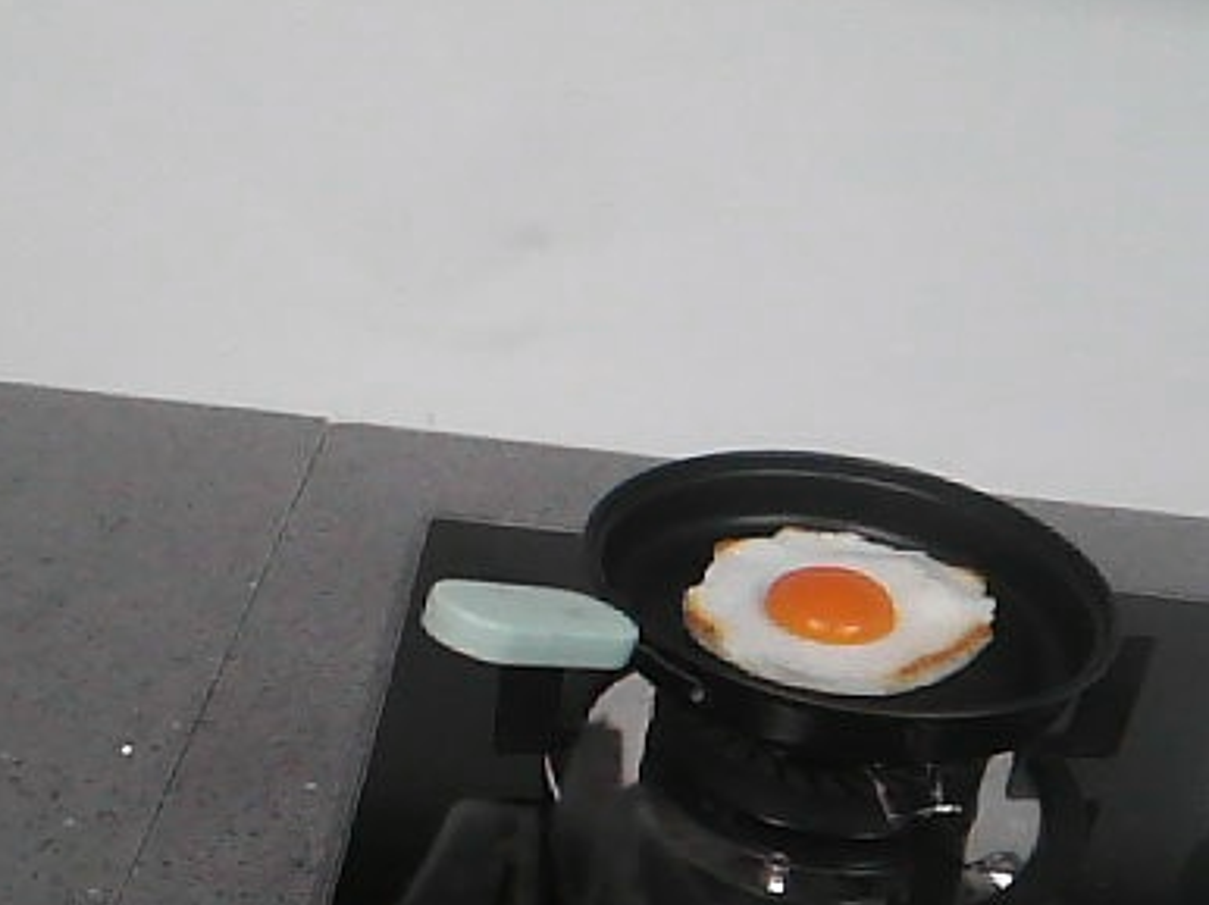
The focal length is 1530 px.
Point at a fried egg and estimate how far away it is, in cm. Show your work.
Position in the image: (837, 615)
Endpoints: (695, 589), (991, 638)
Apparent size = √((991 - 695)² + (638 - 589)²) = 300 px
Actual size ≈ 9.4 cm
Depth = focal length × actual size / apparent size = 1530 × 9.4 / 300 = 47.9 cm
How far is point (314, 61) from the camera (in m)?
0.678
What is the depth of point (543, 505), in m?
0.702
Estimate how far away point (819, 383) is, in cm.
74.1
